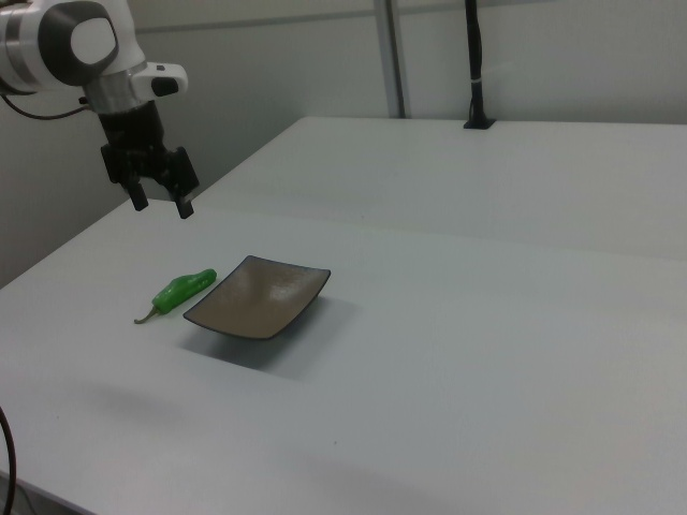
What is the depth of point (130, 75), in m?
0.816
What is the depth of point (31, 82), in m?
0.726
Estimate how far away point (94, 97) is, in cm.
82.1
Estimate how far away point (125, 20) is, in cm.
79.6
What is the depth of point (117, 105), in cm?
82.4
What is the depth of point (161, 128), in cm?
88.6
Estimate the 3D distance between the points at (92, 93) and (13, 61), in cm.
11.8
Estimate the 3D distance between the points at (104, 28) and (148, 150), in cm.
17.9
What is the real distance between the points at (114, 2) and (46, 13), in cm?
10.2
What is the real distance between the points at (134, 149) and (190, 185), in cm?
8.6
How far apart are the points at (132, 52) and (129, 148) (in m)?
0.124
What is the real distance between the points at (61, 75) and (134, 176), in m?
0.240
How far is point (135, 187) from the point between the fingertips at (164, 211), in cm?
5.7
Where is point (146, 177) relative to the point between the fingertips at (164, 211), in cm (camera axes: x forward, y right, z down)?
-4.2, -1.4, -4.5
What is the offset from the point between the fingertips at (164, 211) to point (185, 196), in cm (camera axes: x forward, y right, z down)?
-4.7, 4.2, -1.8
